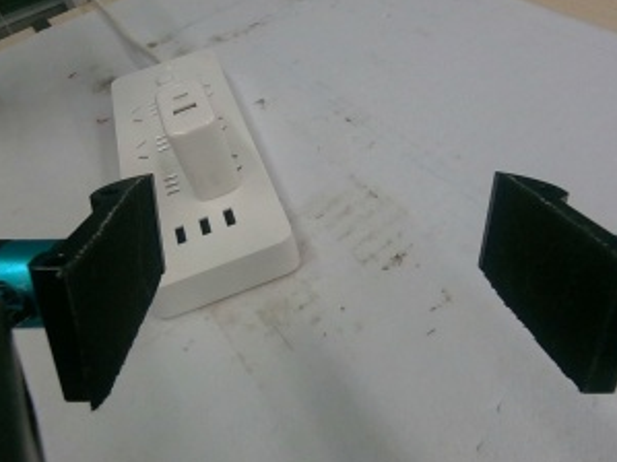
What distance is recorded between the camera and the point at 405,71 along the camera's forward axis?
353mm

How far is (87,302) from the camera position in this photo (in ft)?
0.249

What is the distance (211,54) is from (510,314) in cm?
28.3

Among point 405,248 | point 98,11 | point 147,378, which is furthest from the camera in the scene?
point 98,11

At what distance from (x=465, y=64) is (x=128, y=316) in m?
0.334

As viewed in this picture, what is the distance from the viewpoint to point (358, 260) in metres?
0.249

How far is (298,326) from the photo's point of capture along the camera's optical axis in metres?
0.229

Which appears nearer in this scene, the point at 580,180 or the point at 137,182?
the point at 137,182

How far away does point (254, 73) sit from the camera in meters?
0.380

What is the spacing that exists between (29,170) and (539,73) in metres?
0.393

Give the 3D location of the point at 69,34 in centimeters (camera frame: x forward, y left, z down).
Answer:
(48.7, 27.0, -22.2)

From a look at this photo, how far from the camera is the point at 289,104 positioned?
346 mm

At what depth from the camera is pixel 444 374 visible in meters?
0.206

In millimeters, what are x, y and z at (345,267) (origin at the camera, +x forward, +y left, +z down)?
(248, -20, 20)

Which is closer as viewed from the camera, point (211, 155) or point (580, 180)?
point (211, 155)

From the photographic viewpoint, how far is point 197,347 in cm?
22.9

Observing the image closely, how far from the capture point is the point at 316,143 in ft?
1.029

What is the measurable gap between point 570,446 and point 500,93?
230mm

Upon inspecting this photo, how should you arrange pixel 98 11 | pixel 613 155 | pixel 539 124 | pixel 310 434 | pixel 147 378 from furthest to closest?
pixel 98 11 → pixel 539 124 → pixel 613 155 → pixel 147 378 → pixel 310 434

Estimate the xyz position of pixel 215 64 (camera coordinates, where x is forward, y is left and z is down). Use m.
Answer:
(0.342, 0.072, -0.128)

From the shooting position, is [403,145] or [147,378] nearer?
[147,378]

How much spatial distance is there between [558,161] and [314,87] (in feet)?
0.593

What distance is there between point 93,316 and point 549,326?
87 mm
